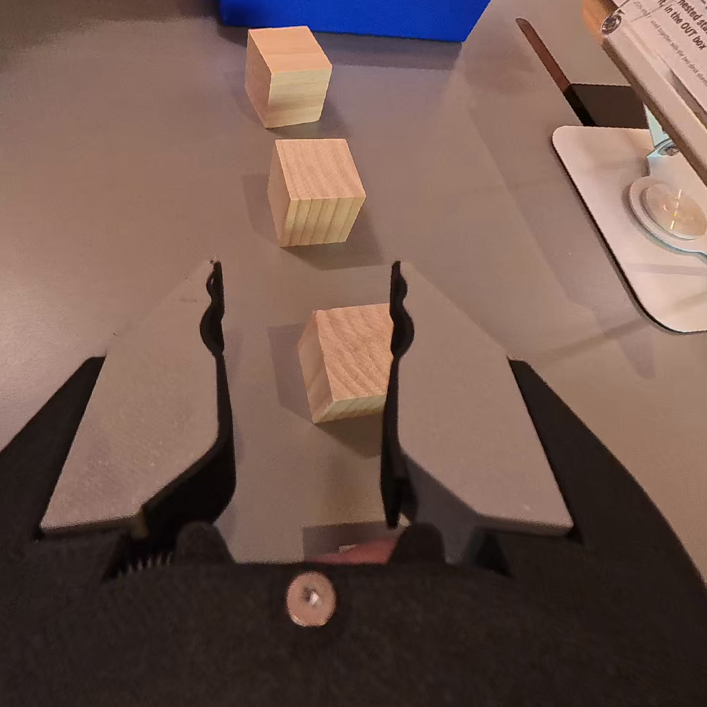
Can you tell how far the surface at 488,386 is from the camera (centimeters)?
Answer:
9.0 cm
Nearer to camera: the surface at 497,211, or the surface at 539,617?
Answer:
The surface at 539,617
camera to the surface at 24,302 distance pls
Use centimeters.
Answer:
22.9 cm
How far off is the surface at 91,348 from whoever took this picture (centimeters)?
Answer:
23.3 cm
